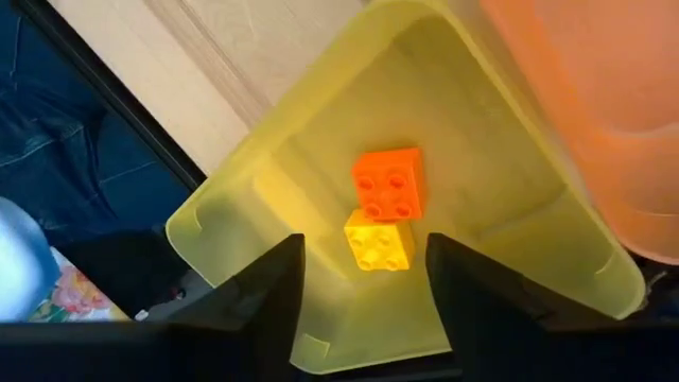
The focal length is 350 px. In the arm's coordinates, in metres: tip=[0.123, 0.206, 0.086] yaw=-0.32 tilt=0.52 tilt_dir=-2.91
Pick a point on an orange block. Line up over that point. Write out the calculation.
Orange block: pixel (387, 183)
Spot straight below the gripper: (438, 138)
Error right in the image ≈ -0.016 m
Error up in the image ≈ -0.016 m
Image right, in the arm's axes = (cos(yaw), sin(yaw)) = (cos(-0.32), sin(-0.32)) = (0.949, -0.315)
Image up, in the arm's axes = (-sin(yaw), cos(yaw)) = (0.315, 0.949)
Move = error right · image right + error up · image up = -0.016 · (0.949, -0.315) + (-0.016) · (0.315, 0.949) = (-0.020, -0.010) m
Target = tip + move = (0.123, 0.206) + (-0.020, -0.010) = (0.103, 0.196) m
Distance to move = √((-0.020)² + (-0.010)²) = 0.022 m
Already lined up (within 0.02 m)? 0.022 ≥ 0.02, so no
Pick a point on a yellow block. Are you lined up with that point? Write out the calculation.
Yellow block: pixel (379, 243)
Spot straight below the gripper: (438, 138)
Error right in the image ≈ -0.017 m
Error up in the image ≈ -0.056 m
Image right, in the arm's axes = (cos(yaw), sin(yaw)) = (cos(-0.32), sin(-0.32)) = (0.949, -0.315)
Image up, in the arm's axes = (-sin(yaw), cos(yaw)) = (0.315, 0.949)
Move = error right · image right + error up · image up = -0.017 · (0.949, -0.315) + (-0.056) · (0.315, 0.949) = (-0.034, -0.048) m
Target = tip + move = (0.123, 0.206) + (-0.034, -0.048) = (0.089, 0.158) m
Distance to move = √((-0.034)² + (-0.048)²) = 0.059 m
Lined up (within 0.02 m)? 0.059 ≥ 0.02, so no
